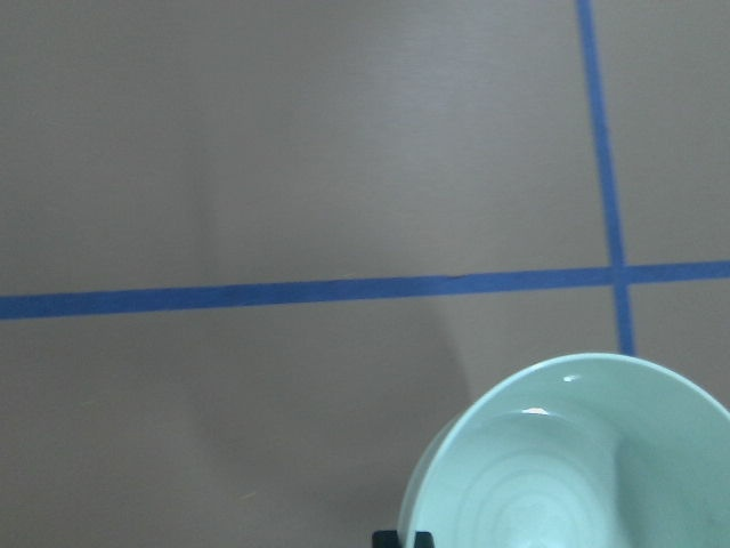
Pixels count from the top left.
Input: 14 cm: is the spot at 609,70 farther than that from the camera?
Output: yep
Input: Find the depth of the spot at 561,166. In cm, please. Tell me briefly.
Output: 28.4 cm, roughly.
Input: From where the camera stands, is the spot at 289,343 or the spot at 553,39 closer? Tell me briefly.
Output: I'd say the spot at 289,343.
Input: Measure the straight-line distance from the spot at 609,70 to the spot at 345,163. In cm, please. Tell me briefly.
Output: It's about 16.4 cm.
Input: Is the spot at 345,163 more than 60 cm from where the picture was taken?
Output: nope
